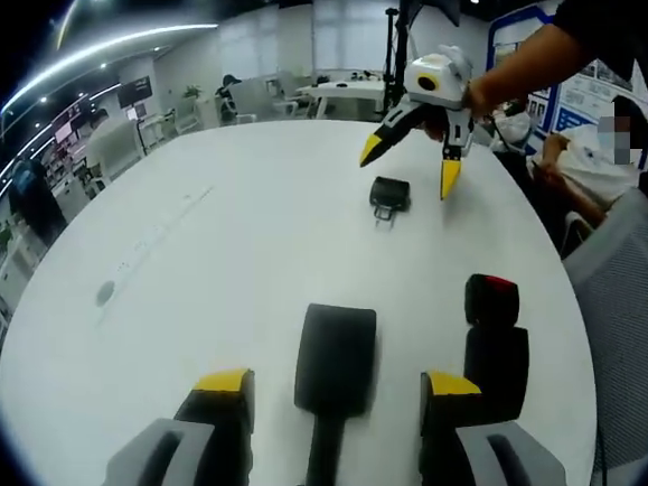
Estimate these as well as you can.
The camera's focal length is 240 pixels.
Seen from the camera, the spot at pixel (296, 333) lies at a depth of 17.9 centimeters.
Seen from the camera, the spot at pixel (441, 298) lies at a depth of 19.4 centimeters.
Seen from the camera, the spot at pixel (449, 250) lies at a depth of 24.0 centimeters.
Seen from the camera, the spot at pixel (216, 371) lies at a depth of 15.2 centimeters.
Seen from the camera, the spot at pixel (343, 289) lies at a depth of 20.9 centimeters.
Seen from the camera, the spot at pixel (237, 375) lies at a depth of 8.6 centimeters.
